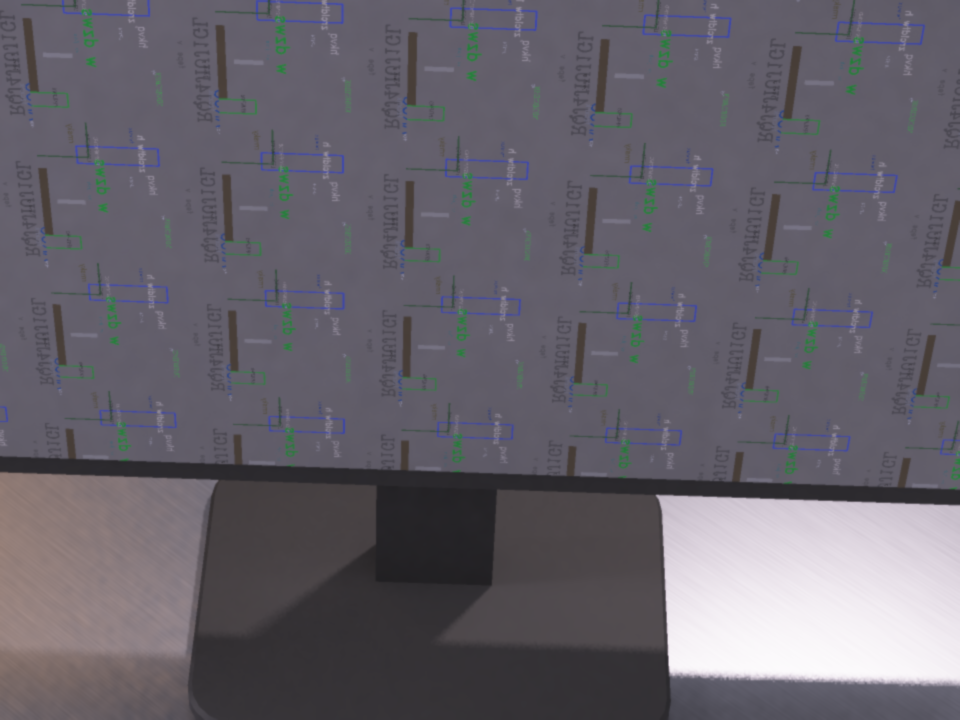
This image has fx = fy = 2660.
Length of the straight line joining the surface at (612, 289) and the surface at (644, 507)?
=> 21 centimetres.
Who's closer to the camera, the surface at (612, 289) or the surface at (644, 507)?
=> The surface at (612, 289).
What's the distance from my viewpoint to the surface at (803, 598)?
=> 127 centimetres.
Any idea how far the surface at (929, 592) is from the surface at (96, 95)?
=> 48 centimetres.
